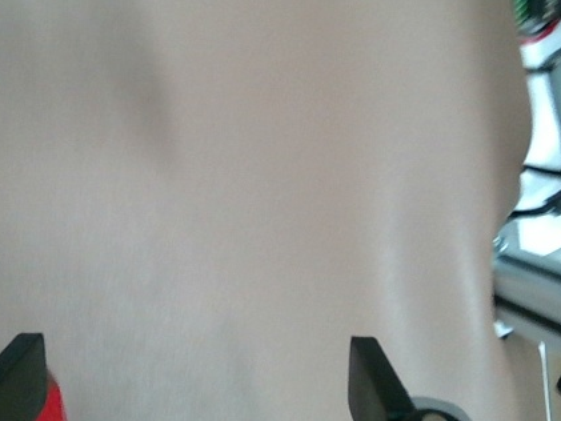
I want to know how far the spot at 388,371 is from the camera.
13.2 cm
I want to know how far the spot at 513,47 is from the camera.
33.1 cm
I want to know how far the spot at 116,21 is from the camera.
22.5 cm
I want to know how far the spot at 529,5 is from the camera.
34.2 cm
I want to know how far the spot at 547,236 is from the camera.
41.2 cm
